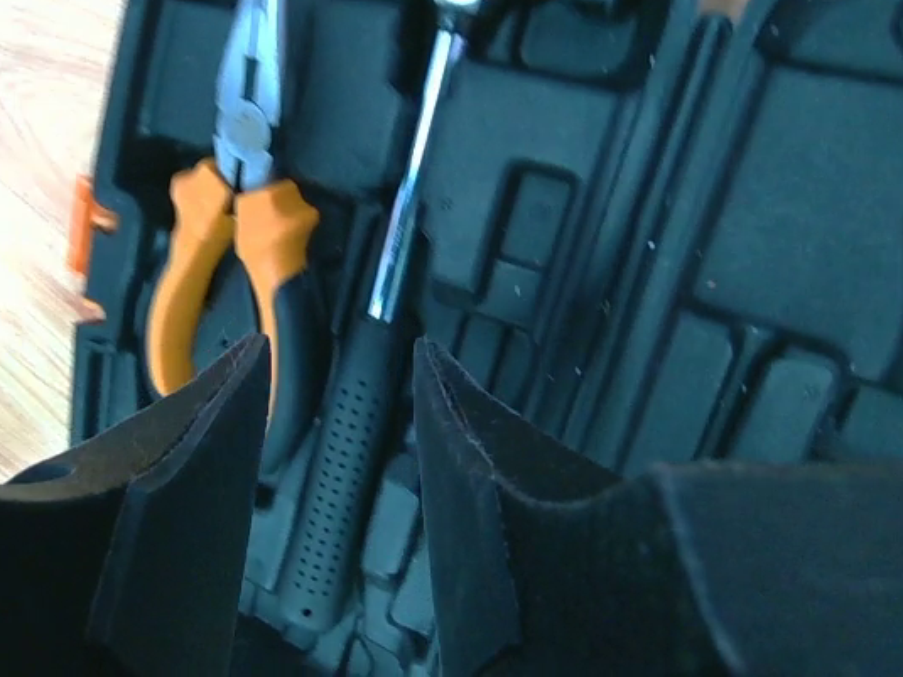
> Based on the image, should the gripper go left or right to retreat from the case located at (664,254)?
left
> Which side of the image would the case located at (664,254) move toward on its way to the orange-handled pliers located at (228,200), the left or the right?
left
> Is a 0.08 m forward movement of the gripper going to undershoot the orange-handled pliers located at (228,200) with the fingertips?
no
